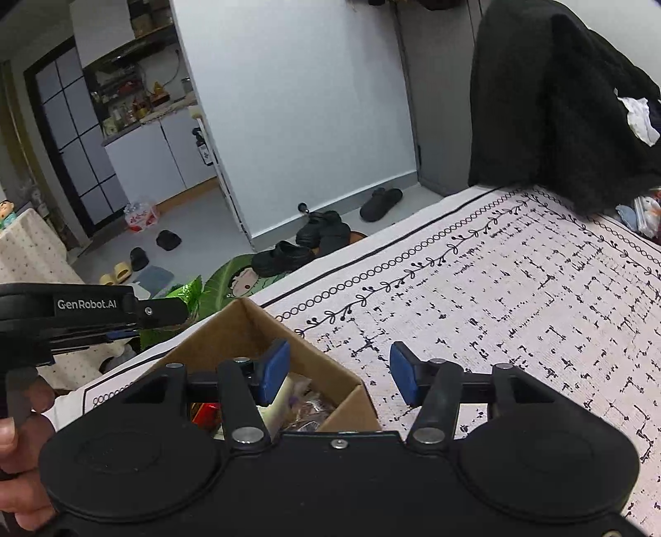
Q1. Point (356, 158) vs the cardboard box at (248, 331), which is nearer the lens?
[A] point (356, 158) [B] the cardboard box at (248, 331)
A1. [B]

Q2. Who is nearer to the camera, point (507, 397) or point (494, 352)?
[A] point (507, 397) [B] point (494, 352)
A2. [A]

Q3. Of point (221, 120) and point (588, 342), is the latter farther from the camera?
[A] Yes [B] No
A3. [B]

